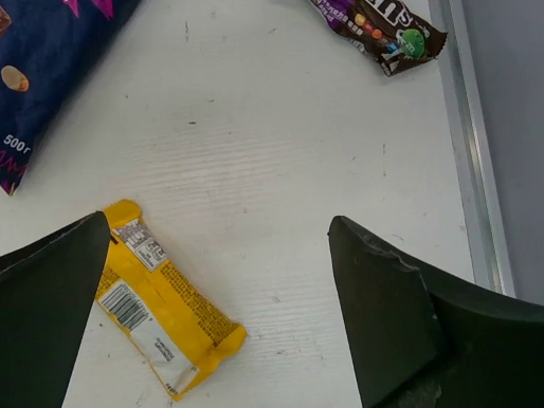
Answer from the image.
how far till the fingertips are even with the crinkly blue cookie bag @ (x=10, y=4)
No need to be exact. -> That'd be 15 cm.
which way to nudge the arm for the crinkly blue cookie bag @ (x=10, y=4), left or right -> Easy: left.
